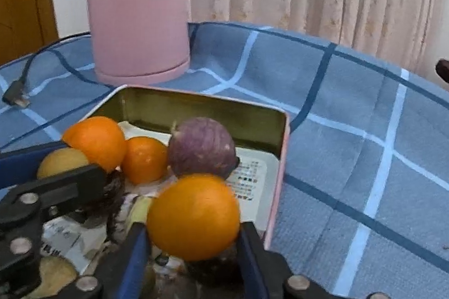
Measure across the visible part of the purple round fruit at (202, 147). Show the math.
Actual size ≈ 4.5 cm
Edge pixels: (168, 145), (235, 149)
Size in pixels = sqrt((235 - 168)^2 + (149 - 145)^2) = 67 px
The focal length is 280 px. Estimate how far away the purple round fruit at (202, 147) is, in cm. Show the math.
Distance = focal length * actual size / size in pixels = 280 * 4.5 / 67 = 18.8 cm
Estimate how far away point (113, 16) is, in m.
0.296
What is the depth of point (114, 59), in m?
0.330
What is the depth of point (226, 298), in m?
0.144
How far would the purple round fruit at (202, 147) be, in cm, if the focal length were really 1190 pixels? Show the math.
Distance = focal length * actual size / size in pixels = 1190 * 4.5 / 67 = 79.9 cm
